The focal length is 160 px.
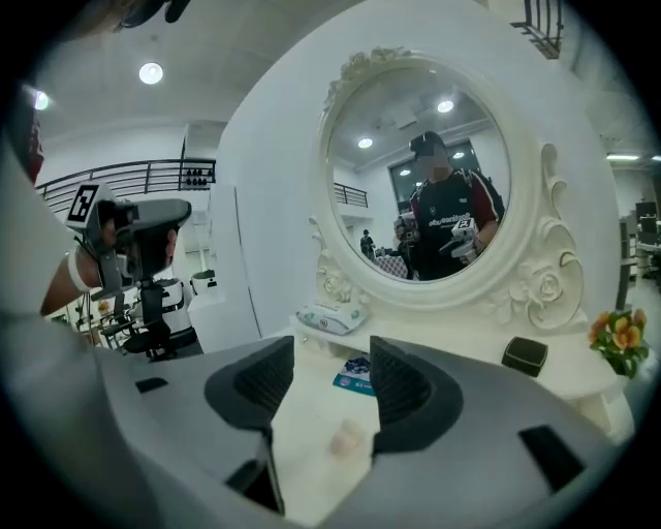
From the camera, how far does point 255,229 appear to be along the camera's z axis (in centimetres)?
100.4

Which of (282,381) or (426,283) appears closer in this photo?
(282,381)

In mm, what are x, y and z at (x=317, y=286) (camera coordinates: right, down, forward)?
(-39, 83, 529)

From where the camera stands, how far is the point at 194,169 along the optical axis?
114.90 inches

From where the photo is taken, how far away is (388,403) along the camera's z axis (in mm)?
65

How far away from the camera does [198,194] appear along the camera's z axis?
2593 millimetres

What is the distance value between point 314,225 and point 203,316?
4.538 ft

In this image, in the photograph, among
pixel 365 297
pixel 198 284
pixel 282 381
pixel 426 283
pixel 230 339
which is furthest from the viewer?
pixel 198 284

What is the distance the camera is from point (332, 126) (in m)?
0.394

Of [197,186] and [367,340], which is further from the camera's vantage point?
[197,186]

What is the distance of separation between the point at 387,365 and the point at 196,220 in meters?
4.783

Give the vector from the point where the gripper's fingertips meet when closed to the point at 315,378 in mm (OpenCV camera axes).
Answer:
(-25, 219, 209)

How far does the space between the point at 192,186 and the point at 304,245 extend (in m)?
4.478

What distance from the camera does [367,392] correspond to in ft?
0.827

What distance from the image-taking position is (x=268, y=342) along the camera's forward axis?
8.1cm

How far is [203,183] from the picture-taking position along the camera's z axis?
309.3 cm

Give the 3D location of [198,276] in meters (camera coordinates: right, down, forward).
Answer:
(-2.134, 0.226, 2.116)

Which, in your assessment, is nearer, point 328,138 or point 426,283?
point 426,283

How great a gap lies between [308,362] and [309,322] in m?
0.113

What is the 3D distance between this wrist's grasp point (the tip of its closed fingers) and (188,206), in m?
0.235

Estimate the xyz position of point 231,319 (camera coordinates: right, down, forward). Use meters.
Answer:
(-0.928, 0.547, 1.301)

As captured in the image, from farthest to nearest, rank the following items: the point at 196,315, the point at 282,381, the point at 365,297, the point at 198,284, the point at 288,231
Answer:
the point at 198,284, the point at 196,315, the point at 288,231, the point at 365,297, the point at 282,381

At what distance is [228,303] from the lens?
1.303 metres

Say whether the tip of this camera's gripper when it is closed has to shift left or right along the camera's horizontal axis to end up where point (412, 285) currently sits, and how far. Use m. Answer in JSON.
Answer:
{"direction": "right", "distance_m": 0.189}

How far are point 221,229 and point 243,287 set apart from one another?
1.963 ft

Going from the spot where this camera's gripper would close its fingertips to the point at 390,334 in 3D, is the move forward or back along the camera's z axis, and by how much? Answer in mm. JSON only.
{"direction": "forward", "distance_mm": 202}

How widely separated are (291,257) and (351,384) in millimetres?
524
